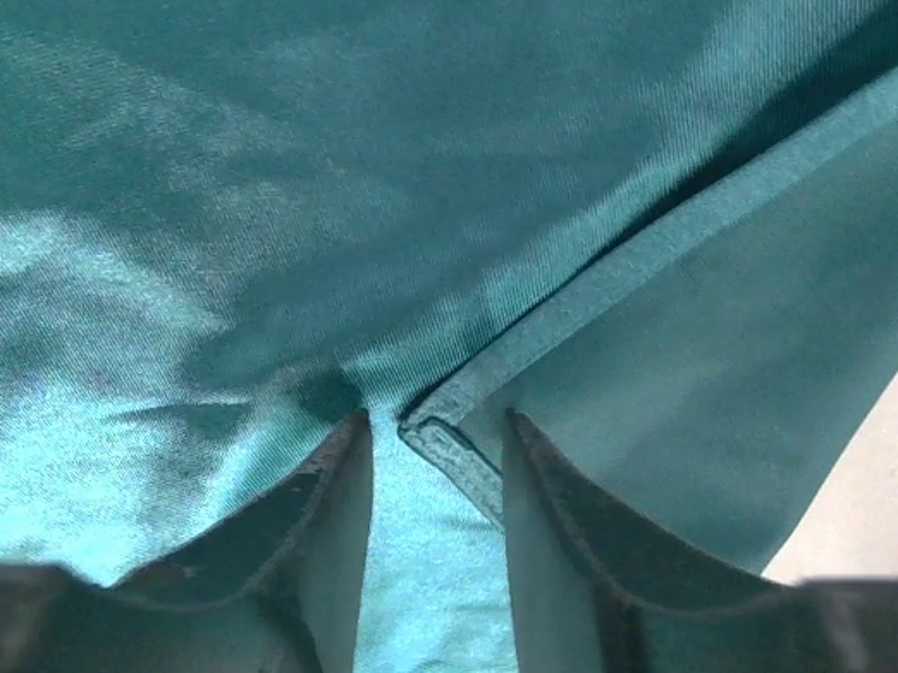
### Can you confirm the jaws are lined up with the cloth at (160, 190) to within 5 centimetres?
No

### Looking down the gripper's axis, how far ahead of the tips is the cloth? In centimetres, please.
1.8

